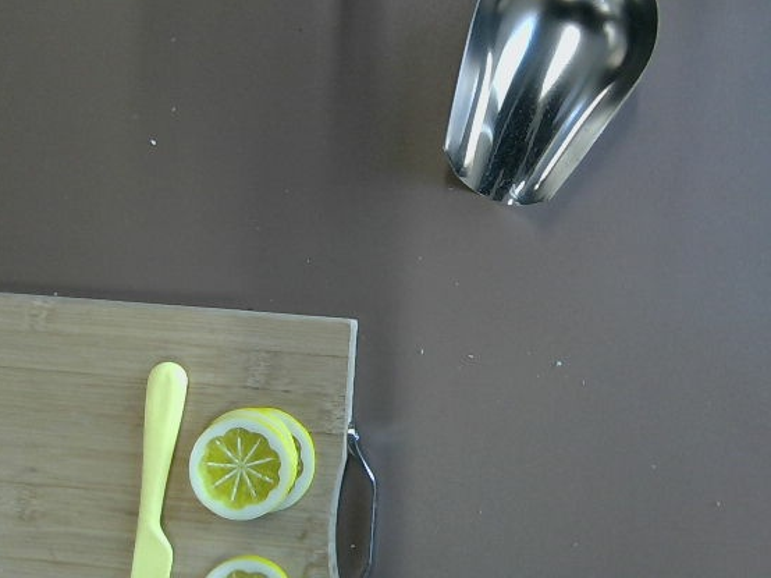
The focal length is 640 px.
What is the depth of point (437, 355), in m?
0.381
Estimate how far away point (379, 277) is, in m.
0.383
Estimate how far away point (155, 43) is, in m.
0.392
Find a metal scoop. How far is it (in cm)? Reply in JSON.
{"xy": [562, 35], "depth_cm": 35.5}
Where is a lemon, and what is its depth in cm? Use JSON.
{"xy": [244, 458], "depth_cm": 35.7}
